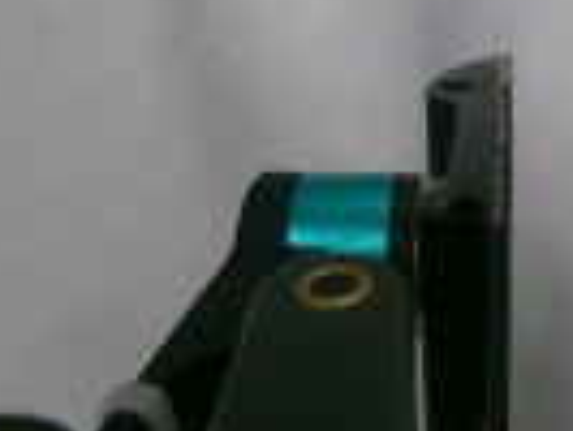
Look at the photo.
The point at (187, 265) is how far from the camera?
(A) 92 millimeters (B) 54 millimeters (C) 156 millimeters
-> (C)
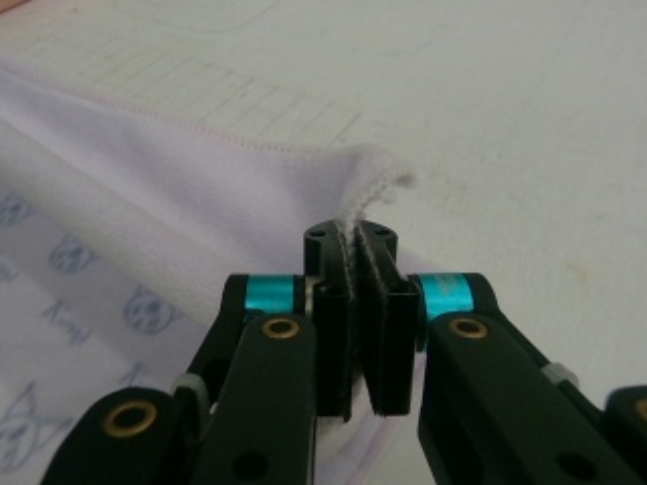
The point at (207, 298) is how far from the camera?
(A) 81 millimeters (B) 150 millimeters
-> (B)
